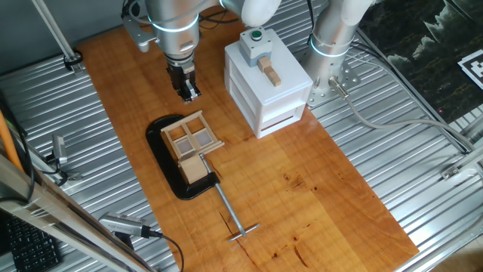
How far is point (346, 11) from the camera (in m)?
0.916
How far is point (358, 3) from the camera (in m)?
0.894
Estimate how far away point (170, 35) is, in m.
0.702
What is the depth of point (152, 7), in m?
0.643
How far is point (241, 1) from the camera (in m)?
0.628
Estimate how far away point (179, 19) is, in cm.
66.0
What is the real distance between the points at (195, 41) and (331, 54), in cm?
50.5
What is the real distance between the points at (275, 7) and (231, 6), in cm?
8.4
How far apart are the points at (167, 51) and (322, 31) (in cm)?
50.4
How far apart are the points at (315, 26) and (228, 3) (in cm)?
47.7
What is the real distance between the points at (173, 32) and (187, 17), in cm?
4.7
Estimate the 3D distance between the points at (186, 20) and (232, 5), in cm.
9.5
